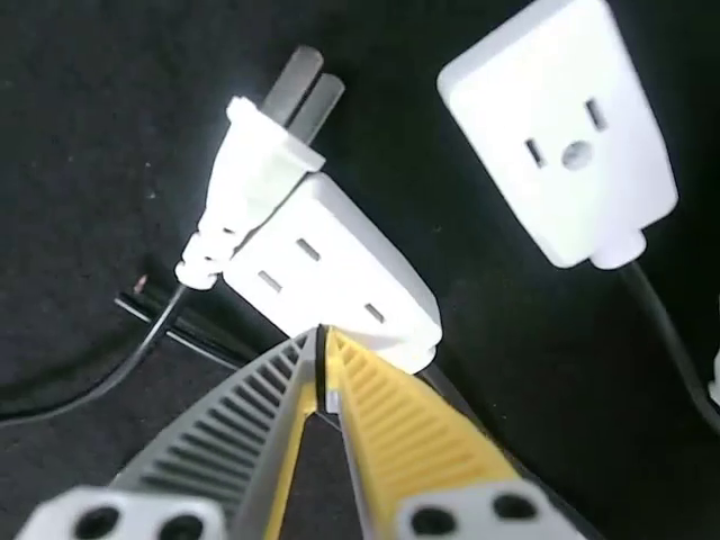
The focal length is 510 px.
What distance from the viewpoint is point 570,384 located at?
14.2cm

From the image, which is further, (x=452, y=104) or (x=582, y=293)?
(x=582, y=293)

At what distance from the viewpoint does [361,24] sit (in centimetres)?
9.9

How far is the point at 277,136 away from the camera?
92 millimetres

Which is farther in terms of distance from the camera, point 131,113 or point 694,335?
point 694,335

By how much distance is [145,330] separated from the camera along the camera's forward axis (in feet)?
0.43

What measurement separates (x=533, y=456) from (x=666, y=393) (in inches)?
1.63

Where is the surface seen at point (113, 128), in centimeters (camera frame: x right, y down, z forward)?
(-5.0, -2.9, 10.8)

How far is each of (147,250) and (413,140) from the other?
6.7 cm

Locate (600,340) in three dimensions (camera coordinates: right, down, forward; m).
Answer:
(0.066, 0.020, 0.135)

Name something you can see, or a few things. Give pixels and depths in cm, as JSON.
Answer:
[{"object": "pronged plug", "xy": [252, 168], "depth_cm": 9.5}, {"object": "flat socket", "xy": [338, 266], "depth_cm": 10.7}]

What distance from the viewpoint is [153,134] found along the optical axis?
0.11m

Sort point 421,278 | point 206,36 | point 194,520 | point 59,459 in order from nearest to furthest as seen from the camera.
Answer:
point 194,520, point 206,36, point 421,278, point 59,459

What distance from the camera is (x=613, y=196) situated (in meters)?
0.10

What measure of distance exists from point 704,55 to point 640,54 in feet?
0.04

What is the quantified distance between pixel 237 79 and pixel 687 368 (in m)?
0.14

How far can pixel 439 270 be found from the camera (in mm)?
125

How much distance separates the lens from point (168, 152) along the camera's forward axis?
111mm
